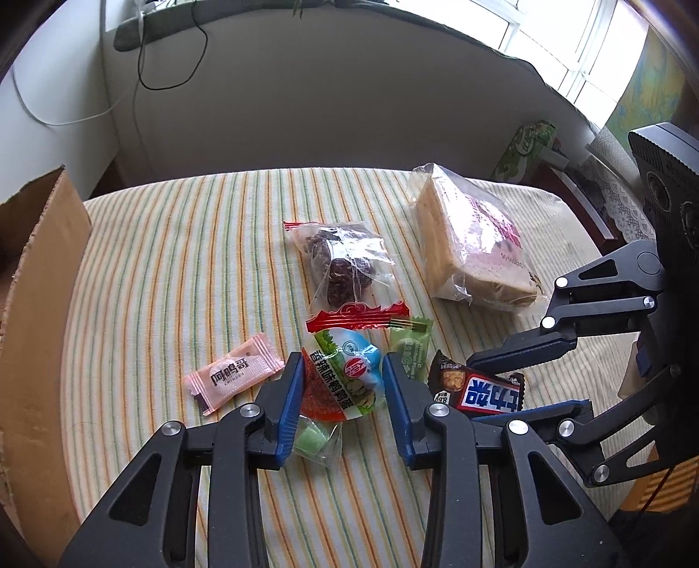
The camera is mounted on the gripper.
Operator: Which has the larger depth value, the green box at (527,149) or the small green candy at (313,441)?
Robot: the green box
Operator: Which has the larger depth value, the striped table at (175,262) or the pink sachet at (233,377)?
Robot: the striped table
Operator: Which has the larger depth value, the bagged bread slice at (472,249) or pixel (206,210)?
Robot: pixel (206,210)
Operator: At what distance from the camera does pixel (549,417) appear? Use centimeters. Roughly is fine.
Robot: 8 cm
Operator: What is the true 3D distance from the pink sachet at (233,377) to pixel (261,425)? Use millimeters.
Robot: 50 mm
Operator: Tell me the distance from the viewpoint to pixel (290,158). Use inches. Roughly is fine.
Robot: 23 in
